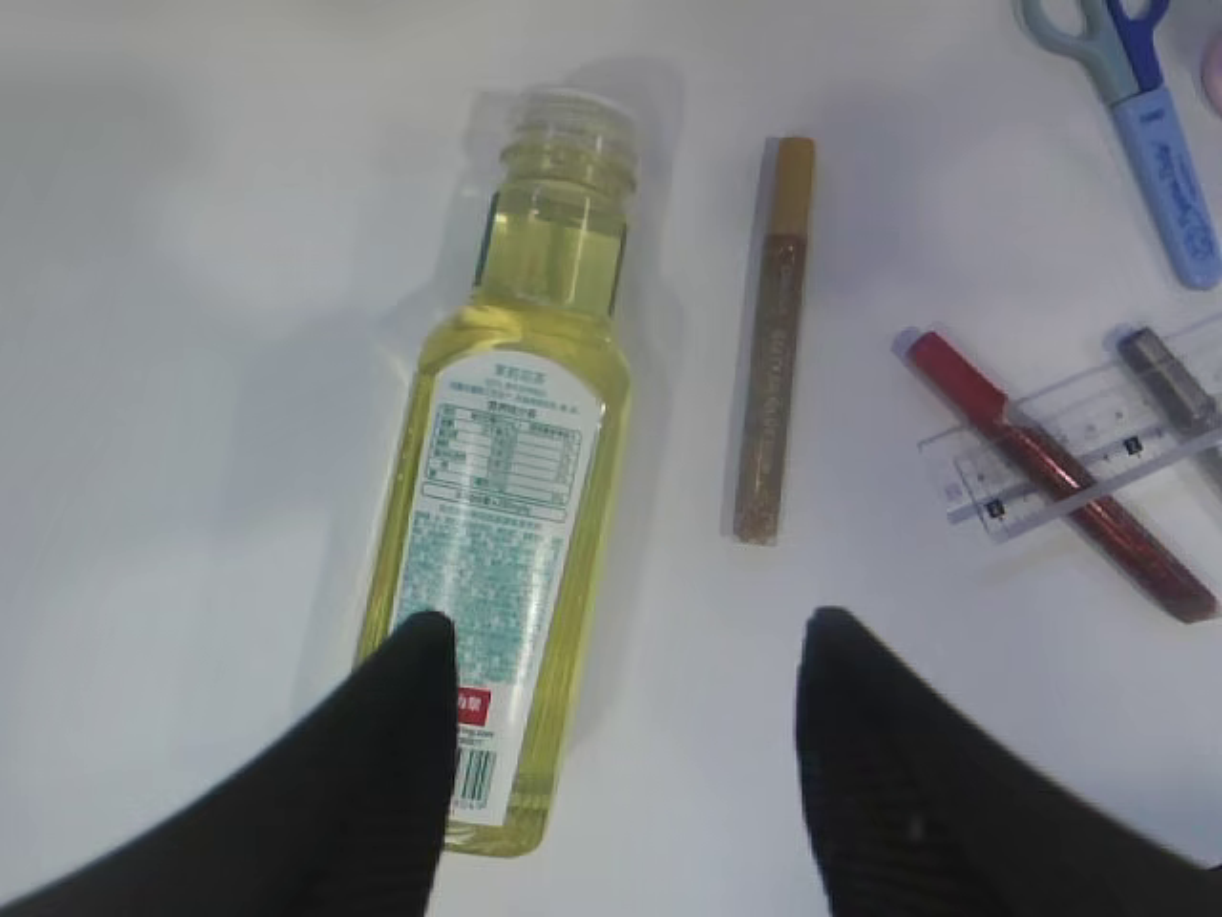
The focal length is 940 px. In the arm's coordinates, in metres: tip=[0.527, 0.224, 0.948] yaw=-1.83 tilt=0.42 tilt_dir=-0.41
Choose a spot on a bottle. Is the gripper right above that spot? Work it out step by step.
Bottle: pixel (510, 499)
Going straight down, the gripper lands at: (589, 571)
Error right in the image ≈ -0.020 m
Error up in the image ≈ 0.018 m
Image right, in the arm's axes = (cos(yaw), sin(yaw)) = (cos(-1.83), sin(-1.83)) = (-0.256, -0.967)
Image up, in the arm's axes = (-sin(yaw), cos(yaw)) = (0.967, -0.256)
Move = error right × image right + error up × image up = -0.020 × (-0.256, -0.967) + 0.018 × (0.967, -0.256) = (0.023, 0.015) m
Target = tip + move = (0.527, 0.224) + (0.023, 0.015) = (0.550, 0.239) m
Distance to move = √(0.023² + 0.015²) = 0.027 m
Lined up (within 0.02 m)? 0.027 ≥ 0.02, so no
